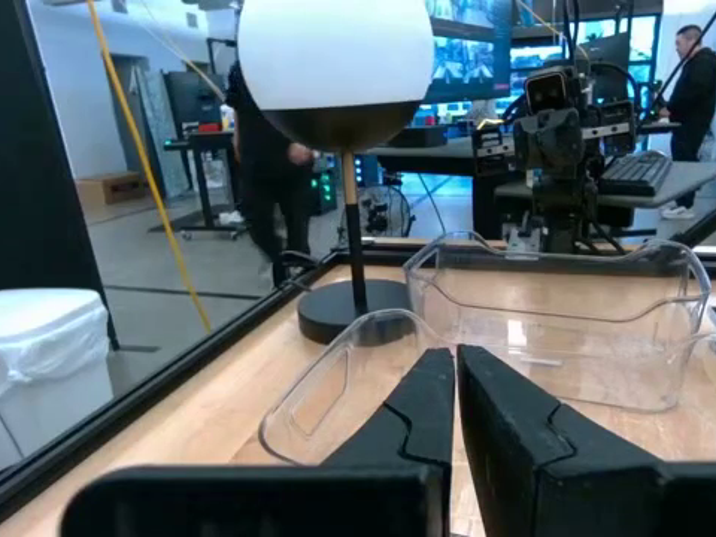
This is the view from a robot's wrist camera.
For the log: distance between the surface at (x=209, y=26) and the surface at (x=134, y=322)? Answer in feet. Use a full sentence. A string stretched from the surface at (x=209, y=26) to the surface at (x=134, y=322) would measure 11.7 ft.
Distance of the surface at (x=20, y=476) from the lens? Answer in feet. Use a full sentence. The distance from the camera to the surface at (x=20, y=476) comes out to 1.2 ft.
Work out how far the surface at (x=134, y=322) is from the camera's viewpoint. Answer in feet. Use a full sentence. The distance from the camera to the surface at (x=134, y=322) is 8.9 ft.
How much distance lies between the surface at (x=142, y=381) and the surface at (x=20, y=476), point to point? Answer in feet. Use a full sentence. Going straight from the surface at (x=142, y=381) to the surface at (x=20, y=476) covers 0.4 ft.
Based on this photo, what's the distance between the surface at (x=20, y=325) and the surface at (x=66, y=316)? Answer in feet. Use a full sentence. In the real scene, the surface at (x=20, y=325) and the surface at (x=66, y=316) are separated by 0.3 ft, point to point.
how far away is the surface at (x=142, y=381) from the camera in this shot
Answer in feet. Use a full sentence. The surface at (x=142, y=381) sits 1.5 ft from the camera.
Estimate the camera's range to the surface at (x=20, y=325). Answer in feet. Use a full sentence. In camera coordinates, the surface at (x=20, y=325) has a depth of 4.6 ft.
